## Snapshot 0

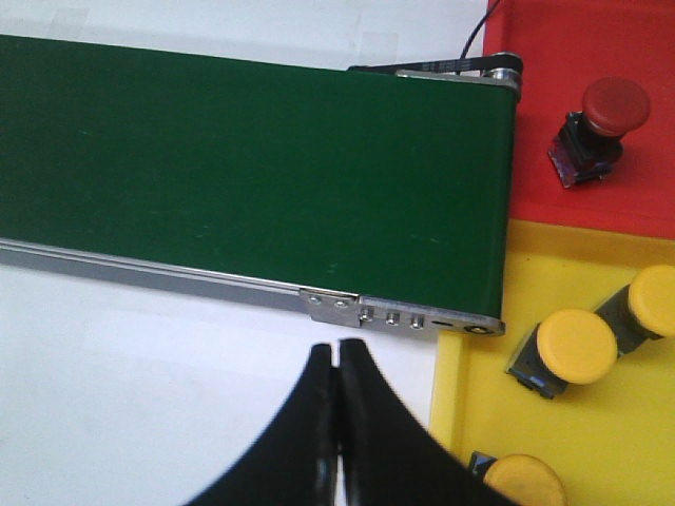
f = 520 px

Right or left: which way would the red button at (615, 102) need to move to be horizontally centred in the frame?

Left.

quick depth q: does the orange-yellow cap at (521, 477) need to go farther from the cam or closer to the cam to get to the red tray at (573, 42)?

Farther.

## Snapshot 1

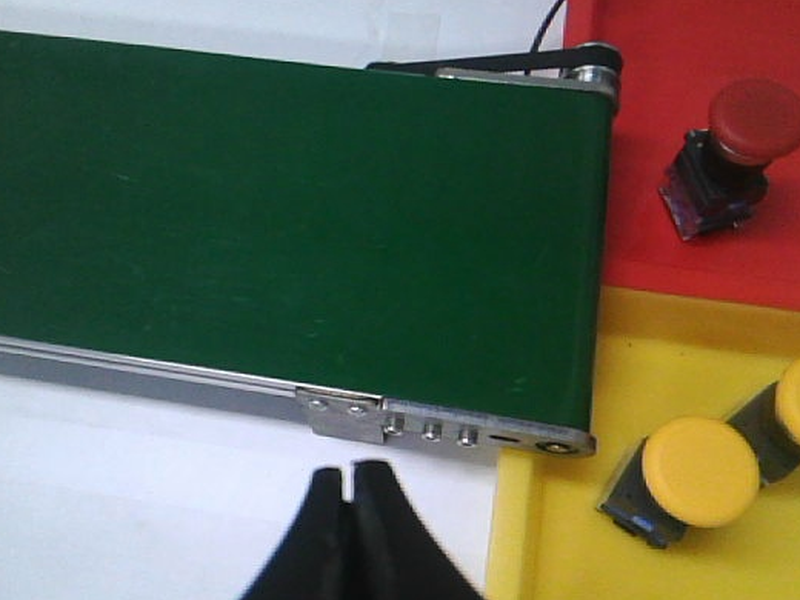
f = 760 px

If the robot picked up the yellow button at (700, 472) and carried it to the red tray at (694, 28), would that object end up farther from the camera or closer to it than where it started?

Farther.

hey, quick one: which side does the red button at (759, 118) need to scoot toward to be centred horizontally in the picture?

Left.

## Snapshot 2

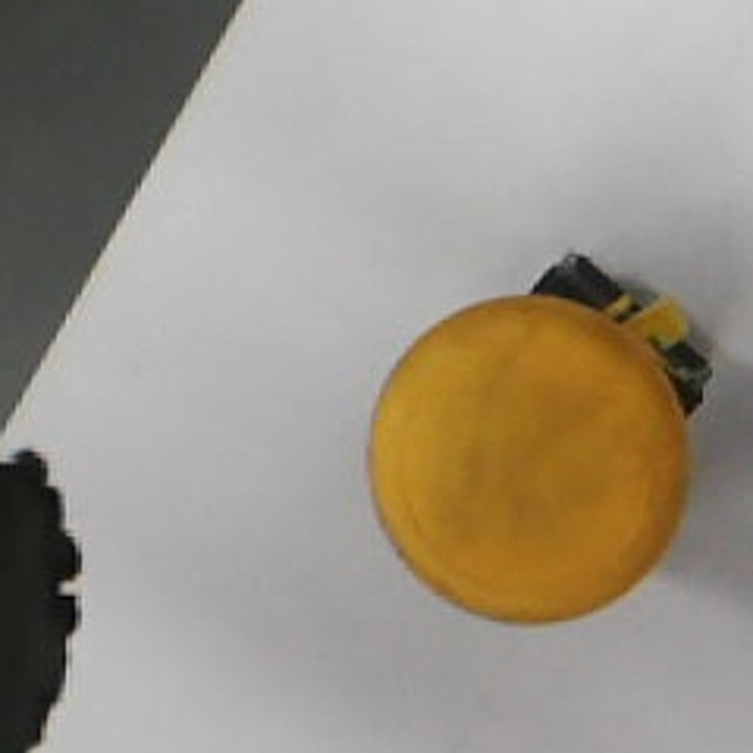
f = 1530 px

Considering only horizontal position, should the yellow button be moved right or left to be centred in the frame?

Left.

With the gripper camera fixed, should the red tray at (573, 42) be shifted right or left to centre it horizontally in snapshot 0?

Left.

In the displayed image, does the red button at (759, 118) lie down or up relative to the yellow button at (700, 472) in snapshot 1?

Up.

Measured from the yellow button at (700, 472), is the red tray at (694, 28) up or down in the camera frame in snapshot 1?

Up.

